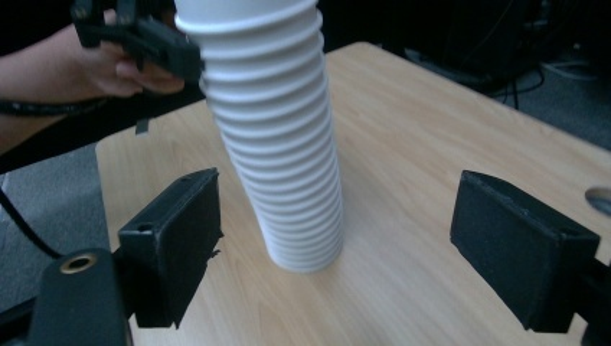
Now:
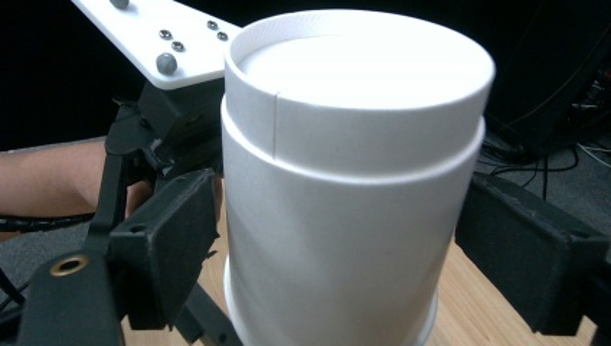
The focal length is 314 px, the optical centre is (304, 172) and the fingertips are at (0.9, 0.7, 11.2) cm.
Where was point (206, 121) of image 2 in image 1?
out of view
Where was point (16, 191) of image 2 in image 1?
[24, 74]
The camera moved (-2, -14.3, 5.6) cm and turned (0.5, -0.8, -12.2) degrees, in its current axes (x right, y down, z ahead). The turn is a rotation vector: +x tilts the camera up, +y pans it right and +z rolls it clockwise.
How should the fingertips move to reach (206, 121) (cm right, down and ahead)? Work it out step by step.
Same point in image 1: out of view, so can't triangulate
Depth by eye ≈ 14.9 cm
Right of the camera = (x − centre x) × depth / focal length = (206 − 304) × 14.9 / 314 = -4.7 cm
Down from the camera = (y − centre y) × depth / focal length = (121 − 172) × 14.9 / 314 = -2.4 cm
Offset = (right, down, depth) − fingertips = (-4.7, -2.4, 14.9) − (0.9, 0.7, 11.2) = (-5.6, -3.1, 3.7) cm
Between the fingers? no
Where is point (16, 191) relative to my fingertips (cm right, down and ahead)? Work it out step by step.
Same point in image 1: (24, 74)
Lens distortion: small
With the camera's turn undone = (24, 74) rotated by (-0.5, 0.8, 12.2) degrees = (59, 23)
Disparity in y = 23 − 191 = -168 px
Pixels from centre = 23 − 172 = -149 px
Depth = (focal length × move down − pixels from centre × move ahead) / disparity = (314 × (-14.3) − (-149) × 5.6) / (-168) = (-4490.2 − (-834.4)) / (-168) = -3655.8 / (-168) = 21.8 cm
Right of the camera ≈ -20.2 cm
Down from the camera ≈ 1.3 cm
Offset = (right, down, depth) − fingertips = (-20.2, 1.3, 21.8) − (0.9, 0.7, 11.2) = (-21.1, 0.6, 10.6) cm
Between the fingers? no
